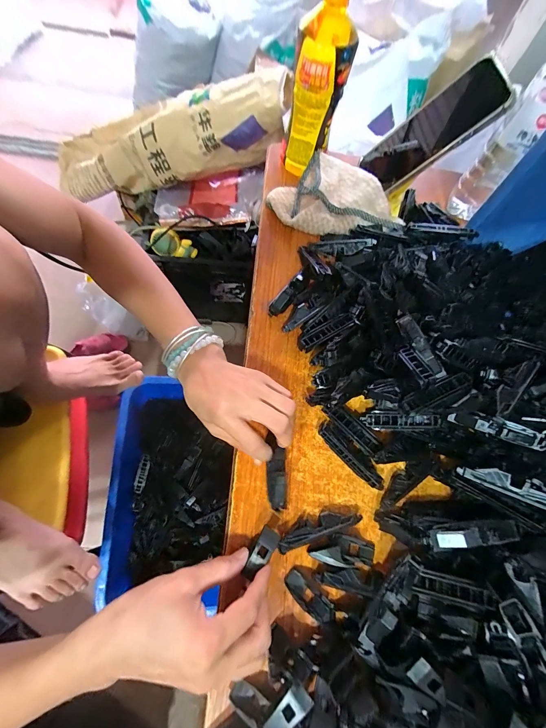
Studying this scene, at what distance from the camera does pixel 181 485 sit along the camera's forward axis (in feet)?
2.105

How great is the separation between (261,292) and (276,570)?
0.295 metres

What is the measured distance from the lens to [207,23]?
3.038 feet

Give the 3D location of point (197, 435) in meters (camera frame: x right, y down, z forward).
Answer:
(-0.172, 0.165, 0.690)

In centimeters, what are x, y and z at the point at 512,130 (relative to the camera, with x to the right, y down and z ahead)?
(29.8, -29.0, 37.5)

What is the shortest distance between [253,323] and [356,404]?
5.97 inches

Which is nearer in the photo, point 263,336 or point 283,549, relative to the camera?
point 283,549

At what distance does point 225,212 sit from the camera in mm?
706

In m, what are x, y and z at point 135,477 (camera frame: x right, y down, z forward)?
(-0.288, 0.237, 0.630)

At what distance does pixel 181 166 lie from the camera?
71.4cm

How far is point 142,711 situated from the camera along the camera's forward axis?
0.641 meters

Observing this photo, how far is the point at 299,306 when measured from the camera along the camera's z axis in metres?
0.353

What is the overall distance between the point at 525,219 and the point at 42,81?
7.191 feet

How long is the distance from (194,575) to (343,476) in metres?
0.160

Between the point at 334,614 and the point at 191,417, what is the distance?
51.0cm

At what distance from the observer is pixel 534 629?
0.234m

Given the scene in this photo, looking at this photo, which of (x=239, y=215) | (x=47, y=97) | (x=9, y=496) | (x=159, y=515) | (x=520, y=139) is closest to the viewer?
(x=520, y=139)

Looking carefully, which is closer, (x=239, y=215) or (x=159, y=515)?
(x=159, y=515)

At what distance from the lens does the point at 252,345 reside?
351mm

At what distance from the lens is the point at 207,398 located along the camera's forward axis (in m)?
0.265

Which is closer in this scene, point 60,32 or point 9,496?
point 9,496

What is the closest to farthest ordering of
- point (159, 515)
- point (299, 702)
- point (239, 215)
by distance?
point (299, 702)
point (159, 515)
point (239, 215)

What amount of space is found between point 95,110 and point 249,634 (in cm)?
214.0
